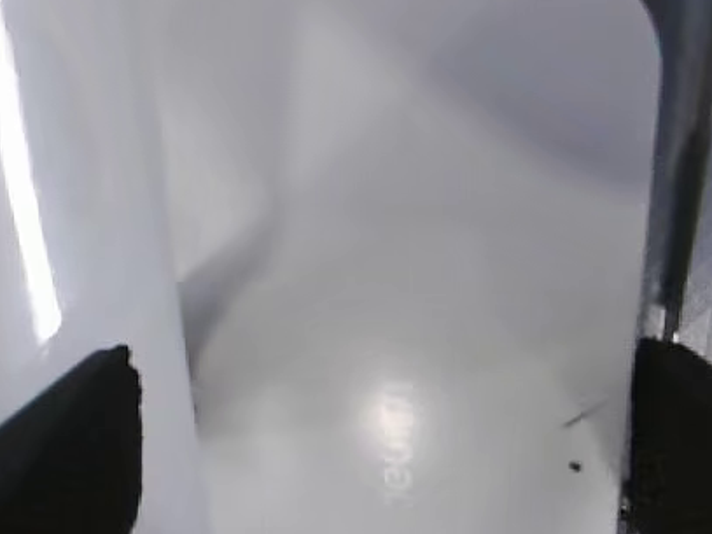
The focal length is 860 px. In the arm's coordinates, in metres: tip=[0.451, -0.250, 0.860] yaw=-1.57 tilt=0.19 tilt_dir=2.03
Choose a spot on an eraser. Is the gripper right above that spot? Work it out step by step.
Eraser: pixel (420, 238)
Spot straight below the gripper: (380, 402)
Gap right in the picture ≈ 0.005 m
Gap up in the picture ≈ 0.027 m
Picture right, in the arm's axes = (cos(yaw), sin(yaw)) = (cos(-1.57), sin(-1.57)) = (0.001, -1.000)
Picture up, in the arm's axes = (-sin(yaw), cos(yaw)) = (1.000, 0.001)
Move = gap right × picture right + gap up × picture up = 0.005 × (0.001, -1.000) + 0.027 × (1.000, 0.001) = (0.027, -0.005) m
New position = tip + move = (0.451, -0.250) + (0.027, -0.005) = (0.478, -0.255) m
Distance to move = √(0.027² + (-0.005)²) = 0.027 m
Lined up (within 0.02 m)? 0.027 ≥ 0.02, so no
